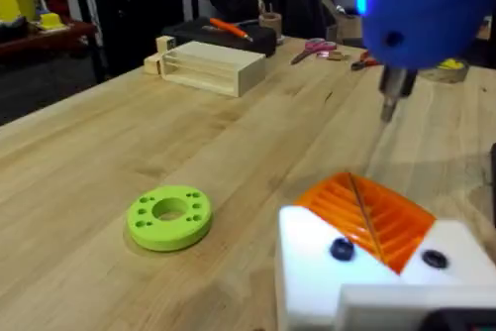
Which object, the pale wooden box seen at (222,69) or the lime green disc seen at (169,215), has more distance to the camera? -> pale wooden box
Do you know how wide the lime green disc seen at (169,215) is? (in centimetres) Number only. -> 8.7
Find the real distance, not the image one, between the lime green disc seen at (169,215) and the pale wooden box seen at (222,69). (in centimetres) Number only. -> 36.2
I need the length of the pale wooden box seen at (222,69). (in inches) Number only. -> 8.3
